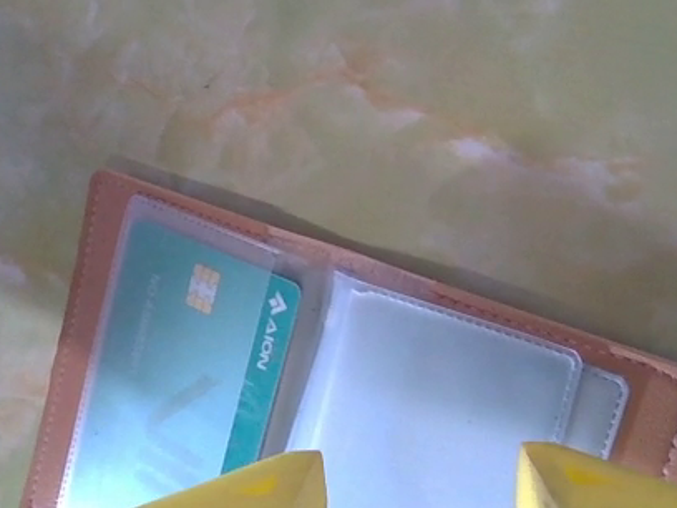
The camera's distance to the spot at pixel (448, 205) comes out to 5.6 inches.
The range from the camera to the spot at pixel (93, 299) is 7.6 inches.
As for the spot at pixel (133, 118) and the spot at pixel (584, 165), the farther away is the spot at pixel (133, 118).
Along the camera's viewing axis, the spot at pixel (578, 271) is 5.2 inches out.
